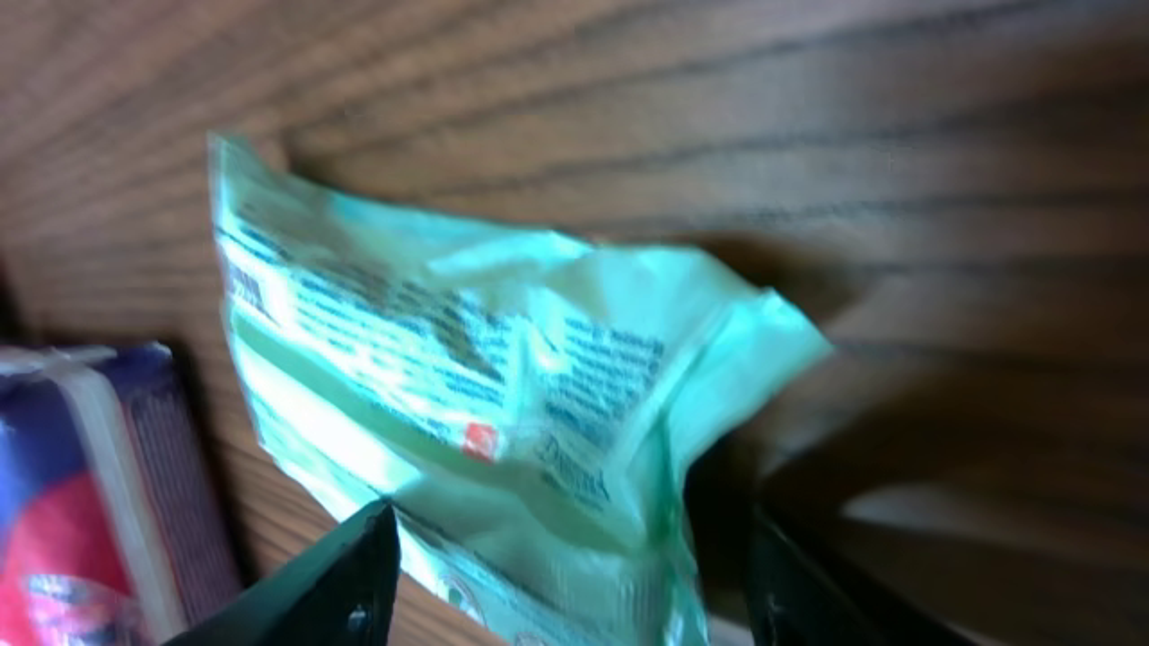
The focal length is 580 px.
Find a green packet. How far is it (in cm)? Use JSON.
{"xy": [499, 370], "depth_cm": 9.5}
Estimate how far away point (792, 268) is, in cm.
8.4
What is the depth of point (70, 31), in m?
0.167
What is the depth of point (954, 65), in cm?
6.8
